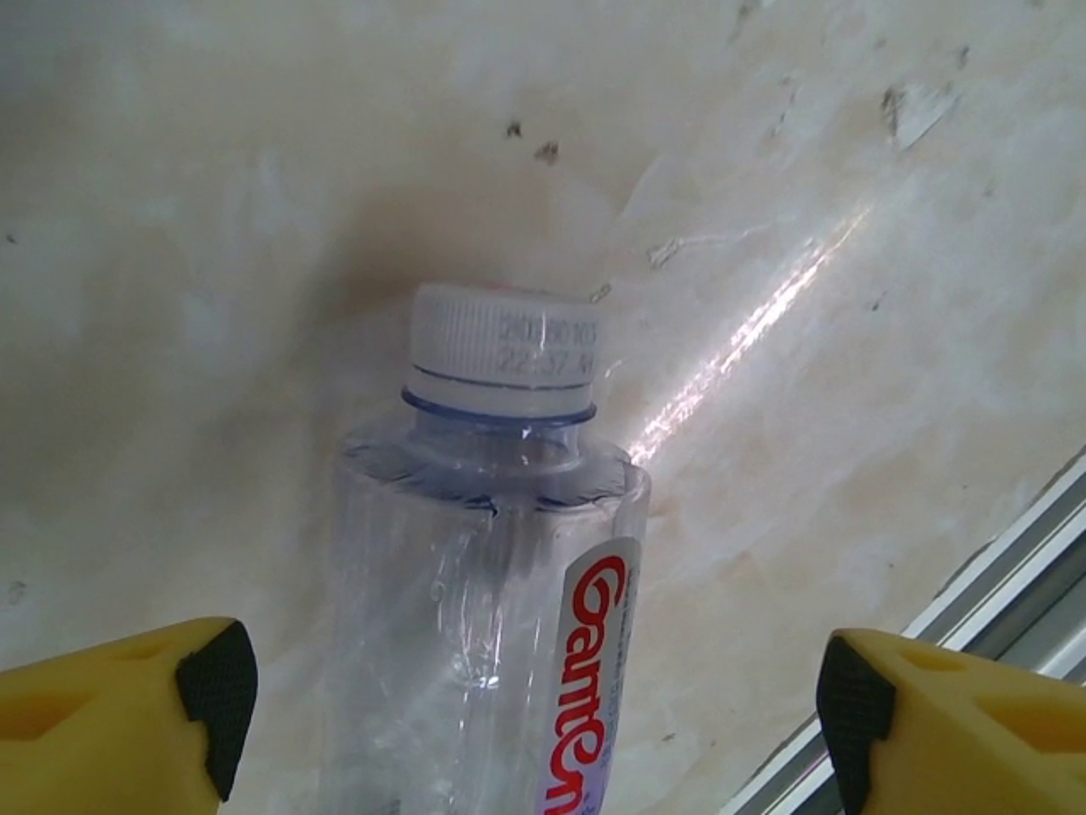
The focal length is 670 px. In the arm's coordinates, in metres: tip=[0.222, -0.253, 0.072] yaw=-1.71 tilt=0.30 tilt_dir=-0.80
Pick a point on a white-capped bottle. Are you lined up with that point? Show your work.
White-capped bottle: pixel (487, 542)
Spot straight below the gripper: (526, 624)
Gap right in the image ≈ -0.006 m
Gap up in the image ≈ 0.013 m
Image right, in the arm's axes = (cos(yaw), sin(yaw)) = (cos(-1.71), sin(-1.71)) = (-0.139, -0.990)
Image up, in the arm's axes = (-sin(yaw), cos(yaw)) = (0.990, -0.139)
Move = gap right × image right + gap up × image up = -0.006 × (-0.139, -0.990) + 0.013 × (0.990, -0.139) = (0.014, 0.004) m
Goal = tip + move = (0.222, -0.253) + (0.014, 0.004) = (0.236, -0.249) m
Length of the move = √(0.014² + 0.004²) = 0.015 m
Lined up (within 0.02 m)? 0.015 < 0.02, so yes
